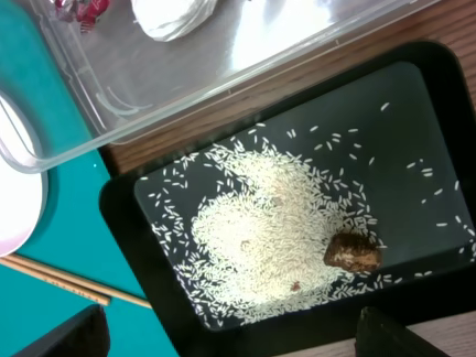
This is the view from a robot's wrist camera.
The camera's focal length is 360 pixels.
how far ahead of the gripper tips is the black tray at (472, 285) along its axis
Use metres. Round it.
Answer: About 0.14m.
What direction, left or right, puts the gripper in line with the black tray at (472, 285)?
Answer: Right, as far as I can tell.
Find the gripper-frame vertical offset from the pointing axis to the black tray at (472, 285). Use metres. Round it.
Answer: Move the gripper 0.10m down.
